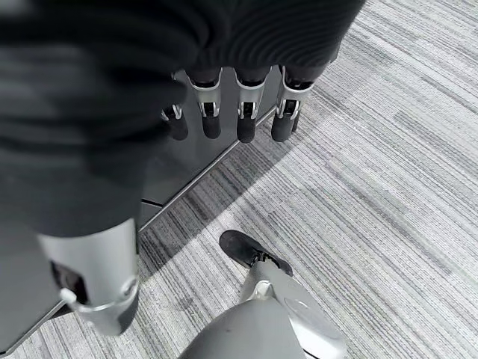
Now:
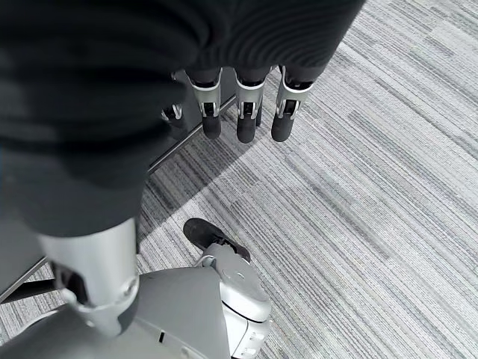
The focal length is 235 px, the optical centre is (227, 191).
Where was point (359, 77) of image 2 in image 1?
[403, 75]
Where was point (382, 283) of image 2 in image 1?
[445, 301]
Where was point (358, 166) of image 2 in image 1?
[410, 171]
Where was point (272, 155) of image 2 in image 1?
[310, 162]
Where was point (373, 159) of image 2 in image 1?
[426, 163]
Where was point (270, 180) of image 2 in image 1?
[310, 188]
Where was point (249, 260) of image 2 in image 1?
[291, 275]
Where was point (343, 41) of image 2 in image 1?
[382, 38]
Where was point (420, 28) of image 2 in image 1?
[467, 21]
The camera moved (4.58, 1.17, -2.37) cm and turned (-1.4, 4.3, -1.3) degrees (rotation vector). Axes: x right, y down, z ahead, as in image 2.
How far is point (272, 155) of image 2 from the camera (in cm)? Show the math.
Match in image 1: (310, 162)
Lens distortion: small
Corrected for the turn = (310, 162) rotated by (1.4, -4.3, 1.3) degrees = (292, 159)
Disparity in x = 292 - 272 = 20 px
Pixels from centre = 292 - 227 = 65 px
Depth = (focal length * move right - pixels from centre * move ahead) / disparity = (235 * 4.58 - 65 * (-2.37)) / 20 = (1076.3 - (-154.05)) / 20 = 1230.35 / 20 = 61.5 cm
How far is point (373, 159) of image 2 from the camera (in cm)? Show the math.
Match in image 1: (426, 163)
Lens distortion: small
Corrected for the turn = (426, 163) rotated by (1.4, -4.3, 1.3) degrees = (399, 163)
Disparity in x = 399 - 373 = 26 px
Pixels from centre = 399 - 227 = 172 px
Depth = (focal length * move right - pixels from centre * move ahead) / disparity = (235 * 4.58 - 172 * (-2.37)) / 26 = (1076.3 - (-407.64)) / 26 = 1483.94 / 26 = 57.1 cm
